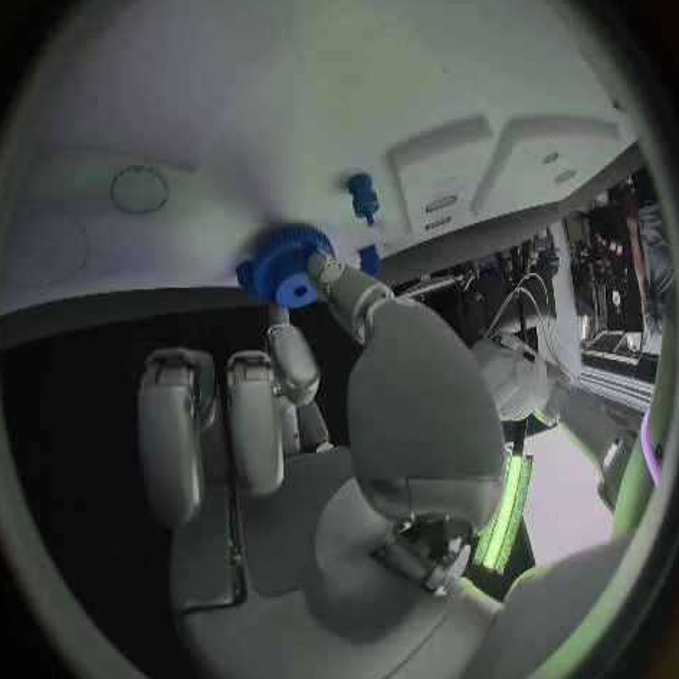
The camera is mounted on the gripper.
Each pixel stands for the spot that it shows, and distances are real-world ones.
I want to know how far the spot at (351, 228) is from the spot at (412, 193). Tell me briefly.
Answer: Roughly 5.7 cm.
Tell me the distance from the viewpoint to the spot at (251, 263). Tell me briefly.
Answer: I'd say 13.5 cm.
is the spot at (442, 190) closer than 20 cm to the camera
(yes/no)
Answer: Yes.
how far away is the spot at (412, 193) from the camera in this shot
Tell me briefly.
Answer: That's 9.8 cm.
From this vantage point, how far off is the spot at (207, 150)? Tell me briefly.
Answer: Roughly 4.3 cm from the viewpoint.
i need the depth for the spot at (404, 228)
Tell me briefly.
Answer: Roughly 16.8 cm.
